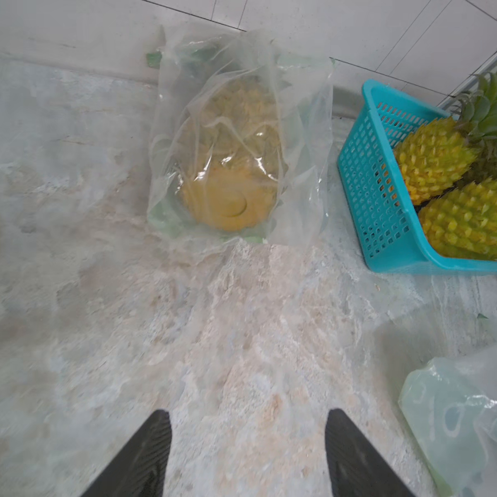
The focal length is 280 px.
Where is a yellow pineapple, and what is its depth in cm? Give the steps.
Position in the image: (234, 180)
Endpoints: (176, 159), (281, 151)
Size in the image = √((281 − 176)² + (159 − 151)²) = 105 px
Actual size ≈ 8.3 cm
Depth = focal length × actual size / size in the image = 280 × 8.3 / 105 = 22.1 cm
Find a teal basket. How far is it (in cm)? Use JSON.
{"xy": [372, 194], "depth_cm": 36.8}
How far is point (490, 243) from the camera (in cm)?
36.0
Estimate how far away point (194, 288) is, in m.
0.275
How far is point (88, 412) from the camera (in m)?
0.207
